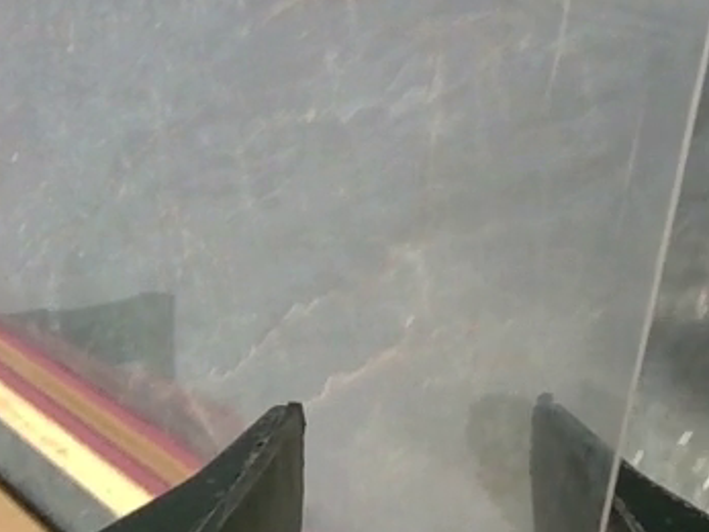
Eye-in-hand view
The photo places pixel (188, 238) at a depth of 27 centimeters.
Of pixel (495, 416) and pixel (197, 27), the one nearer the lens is pixel (495, 416).
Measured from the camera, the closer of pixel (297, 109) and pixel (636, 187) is pixel (636, 187).
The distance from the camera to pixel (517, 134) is 18 centimeters.
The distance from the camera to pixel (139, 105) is 29 centimeters.
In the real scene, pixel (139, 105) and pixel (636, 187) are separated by 18 centimeters, point to point.
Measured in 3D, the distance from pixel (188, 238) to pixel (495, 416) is 12 centimeters.
